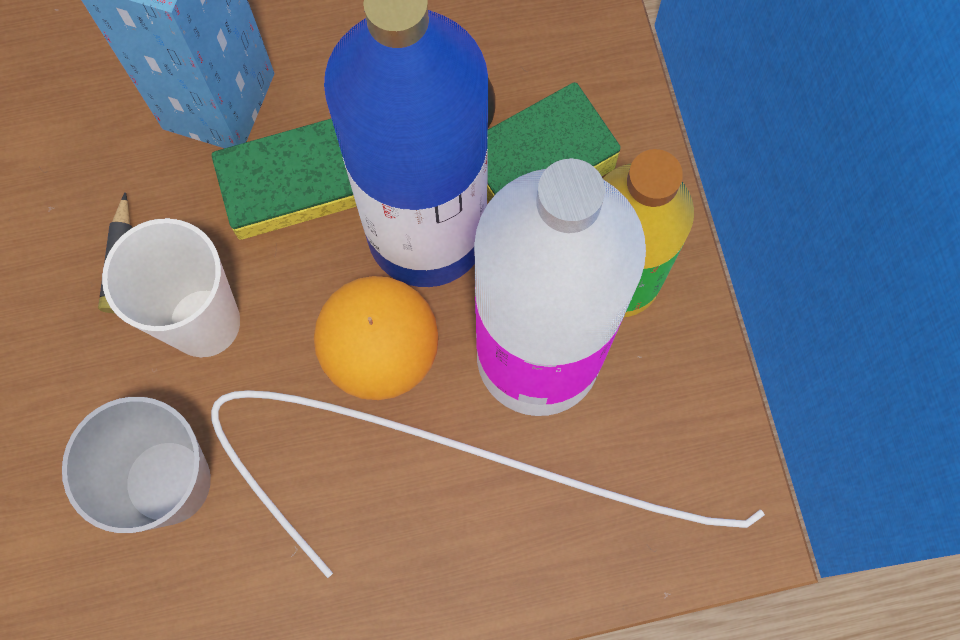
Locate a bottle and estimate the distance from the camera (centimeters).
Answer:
(552, 284), 55.3 centimeters

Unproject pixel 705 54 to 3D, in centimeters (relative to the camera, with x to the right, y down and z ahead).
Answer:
(28.8, -33.9, 146.3)

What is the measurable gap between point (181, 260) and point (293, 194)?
0.095m

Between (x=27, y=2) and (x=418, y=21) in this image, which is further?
(x=27, y=2)

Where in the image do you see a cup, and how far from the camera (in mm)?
(172, 287), 797 mm

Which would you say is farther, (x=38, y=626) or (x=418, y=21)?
(x=38, y=626)

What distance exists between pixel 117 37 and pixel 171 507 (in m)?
0.312

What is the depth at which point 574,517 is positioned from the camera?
78.1cm

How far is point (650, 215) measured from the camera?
665 mm

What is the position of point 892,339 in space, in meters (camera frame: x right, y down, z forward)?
(0.390, 0.018, 1.082)

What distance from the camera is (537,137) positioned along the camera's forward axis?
815 millimetres

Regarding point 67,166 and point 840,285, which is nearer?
point 67,166

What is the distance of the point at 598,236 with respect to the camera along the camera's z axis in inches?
21.19

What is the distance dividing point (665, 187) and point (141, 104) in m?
0.432

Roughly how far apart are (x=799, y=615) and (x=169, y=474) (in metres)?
0.949

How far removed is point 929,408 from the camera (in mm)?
1035

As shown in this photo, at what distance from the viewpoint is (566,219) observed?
508mm

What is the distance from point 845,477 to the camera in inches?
50.88

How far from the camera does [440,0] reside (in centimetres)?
88.7
